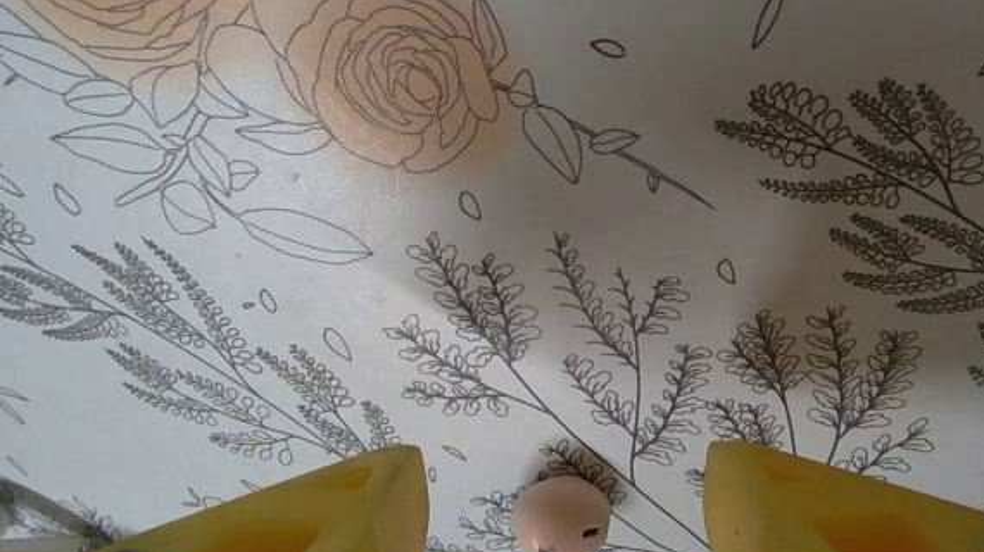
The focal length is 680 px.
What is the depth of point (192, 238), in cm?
10.6
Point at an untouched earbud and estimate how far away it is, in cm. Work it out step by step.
Location: (556, 525)
Edges: (524, 551), (610, 511)
Span in pixels = √((610 − 524)² + (551 − 511)²) = 95 px
Actual span ≈ 1.7 cm
Distance from the camera = focal length × actual span / span in pixels = 680 × 1.7 / 95 = 12.2 cm
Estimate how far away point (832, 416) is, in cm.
10.6
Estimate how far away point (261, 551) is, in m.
0.071
